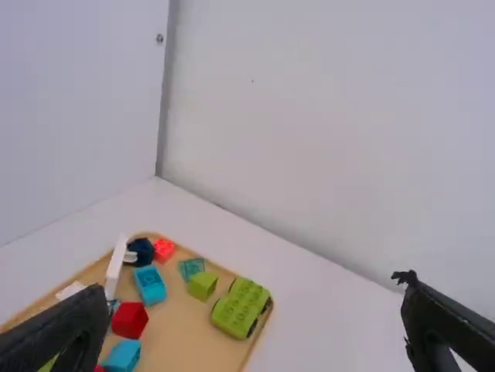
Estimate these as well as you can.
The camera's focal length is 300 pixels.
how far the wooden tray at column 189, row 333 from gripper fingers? Looks like 35.4 centimeters.
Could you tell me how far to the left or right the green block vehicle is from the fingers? From here, 1.9 centimeters left.
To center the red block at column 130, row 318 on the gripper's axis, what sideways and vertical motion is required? Shift 15.1 centimeters left and 23.0 centimeters down.
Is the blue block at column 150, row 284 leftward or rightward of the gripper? The answer is left.
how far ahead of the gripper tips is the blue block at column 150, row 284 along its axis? 25.6 centimeters more.
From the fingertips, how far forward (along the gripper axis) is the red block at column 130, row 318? About 18.8 centimeters along the axis.
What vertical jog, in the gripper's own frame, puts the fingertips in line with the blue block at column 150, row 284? Move 23.9 centimeters down.
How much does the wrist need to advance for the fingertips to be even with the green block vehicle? Around 23.8 centimeters forward.
